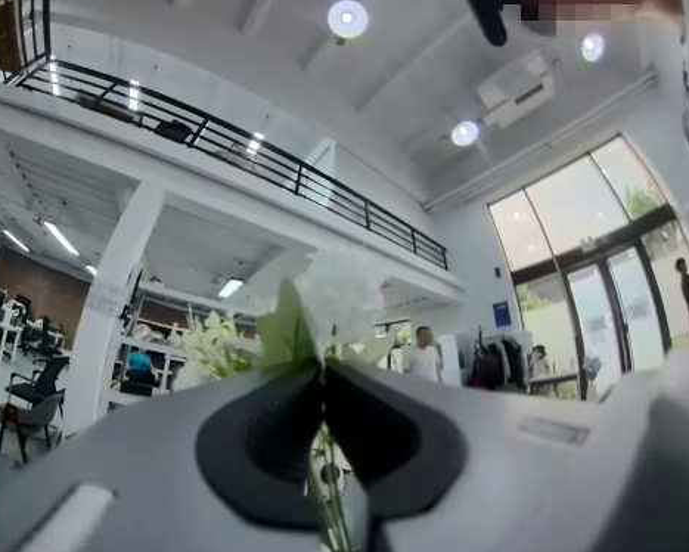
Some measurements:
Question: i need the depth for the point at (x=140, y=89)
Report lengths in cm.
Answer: 147

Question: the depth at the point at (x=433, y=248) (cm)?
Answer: 480

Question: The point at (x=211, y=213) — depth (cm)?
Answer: 179

